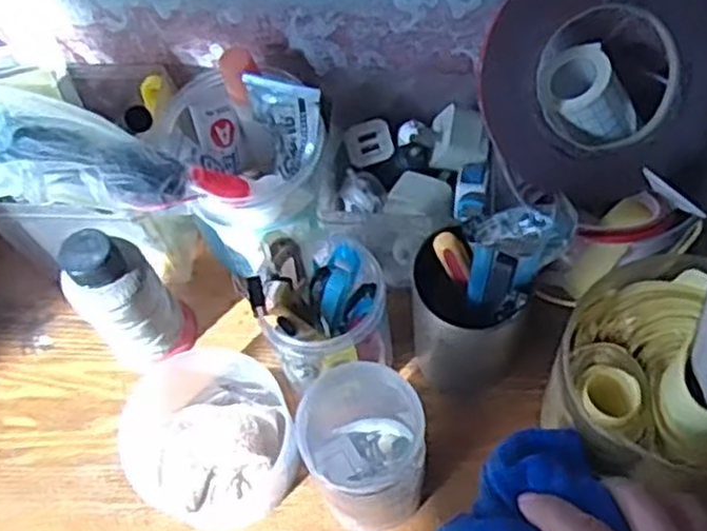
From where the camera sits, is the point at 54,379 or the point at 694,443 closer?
the point at 694,443

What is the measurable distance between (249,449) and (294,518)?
5.4 cm

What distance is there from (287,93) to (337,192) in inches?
3.07

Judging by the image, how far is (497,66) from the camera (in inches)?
17.11

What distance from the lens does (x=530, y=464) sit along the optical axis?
38.9 cm

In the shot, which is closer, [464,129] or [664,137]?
[664,137]

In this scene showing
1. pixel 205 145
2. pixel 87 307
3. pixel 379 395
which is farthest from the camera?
pixel 205 145

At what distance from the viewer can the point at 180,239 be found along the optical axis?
580mm

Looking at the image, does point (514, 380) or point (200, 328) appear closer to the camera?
point (514, 380)

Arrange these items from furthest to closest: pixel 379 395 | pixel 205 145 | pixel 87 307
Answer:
pixel 205 145 > pixel 87 307 > pixel 379 395

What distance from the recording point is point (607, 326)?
446 mm

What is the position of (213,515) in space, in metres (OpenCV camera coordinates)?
(-0.084, 0.151, 0.495)

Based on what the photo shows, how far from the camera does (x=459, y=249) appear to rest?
1.487 ft

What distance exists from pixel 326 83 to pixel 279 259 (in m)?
0.147

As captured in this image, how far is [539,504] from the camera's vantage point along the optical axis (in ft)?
1.212

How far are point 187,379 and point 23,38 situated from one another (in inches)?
9.44

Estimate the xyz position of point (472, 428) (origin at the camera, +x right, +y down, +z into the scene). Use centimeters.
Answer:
(7.6, 10.3, 51.2)

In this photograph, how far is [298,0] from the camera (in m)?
0.483

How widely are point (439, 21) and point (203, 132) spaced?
0.164 metres

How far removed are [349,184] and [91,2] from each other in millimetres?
189

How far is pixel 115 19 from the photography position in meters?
0.507

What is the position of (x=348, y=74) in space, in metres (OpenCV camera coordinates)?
(-0.003, -0.124, 0.531)

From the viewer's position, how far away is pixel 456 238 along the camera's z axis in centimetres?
45.4
